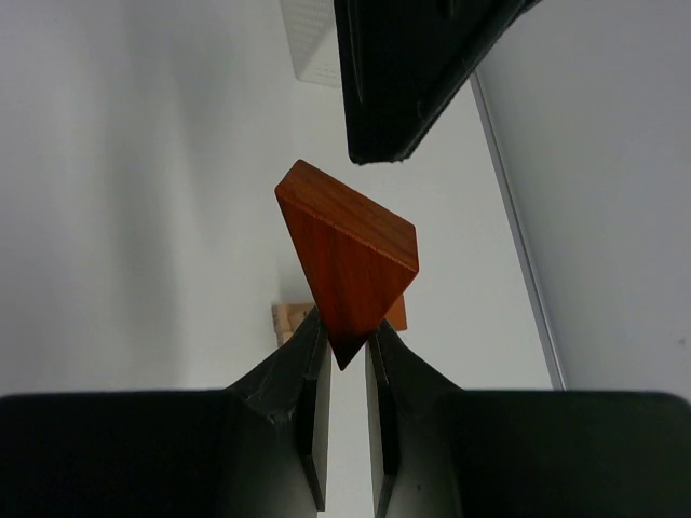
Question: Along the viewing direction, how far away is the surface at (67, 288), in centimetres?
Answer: 31.5 centimetres

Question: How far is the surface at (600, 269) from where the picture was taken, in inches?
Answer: 23.7 inches

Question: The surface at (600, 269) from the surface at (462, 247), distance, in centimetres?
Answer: 22.0 centimetres

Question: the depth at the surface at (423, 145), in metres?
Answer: 0.561 metres

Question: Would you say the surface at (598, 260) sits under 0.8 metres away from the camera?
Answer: yes

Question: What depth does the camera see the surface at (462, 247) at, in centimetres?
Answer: 54.8 centimetres

